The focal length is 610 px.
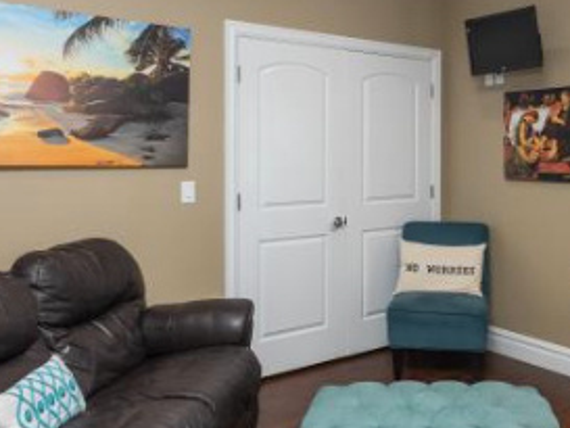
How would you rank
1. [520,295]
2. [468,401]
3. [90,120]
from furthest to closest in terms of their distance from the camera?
[520,295], [90,120], [468,401]

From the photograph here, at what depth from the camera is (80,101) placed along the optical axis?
3.14 metres

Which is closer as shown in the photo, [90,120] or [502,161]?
[90,120]

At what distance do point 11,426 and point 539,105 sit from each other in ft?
9.95

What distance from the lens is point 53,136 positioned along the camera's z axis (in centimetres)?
310

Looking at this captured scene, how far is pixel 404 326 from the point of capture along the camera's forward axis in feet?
11.3

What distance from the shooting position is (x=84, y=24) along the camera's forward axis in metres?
3.11

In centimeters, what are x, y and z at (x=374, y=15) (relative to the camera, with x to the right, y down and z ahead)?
(61, -132, 392)

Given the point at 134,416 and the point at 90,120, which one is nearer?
the point at 134,416

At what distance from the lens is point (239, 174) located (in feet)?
11.8

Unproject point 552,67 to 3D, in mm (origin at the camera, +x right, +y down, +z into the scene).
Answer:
(1633, -891, 3434)

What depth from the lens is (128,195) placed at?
3.32m

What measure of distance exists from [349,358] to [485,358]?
875 mm

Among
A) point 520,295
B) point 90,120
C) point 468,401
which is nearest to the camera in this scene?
point 468,401

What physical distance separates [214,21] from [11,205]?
4.44 ft

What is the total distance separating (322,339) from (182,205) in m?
1.23

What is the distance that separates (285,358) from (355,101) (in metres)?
1.64

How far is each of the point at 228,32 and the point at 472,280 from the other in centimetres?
206

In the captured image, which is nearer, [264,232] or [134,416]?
[134,416]

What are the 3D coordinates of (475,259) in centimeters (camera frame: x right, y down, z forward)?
(120, 28, 369)

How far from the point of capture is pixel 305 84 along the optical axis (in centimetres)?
373

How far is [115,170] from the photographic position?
328cm

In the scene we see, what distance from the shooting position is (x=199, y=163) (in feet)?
11.4
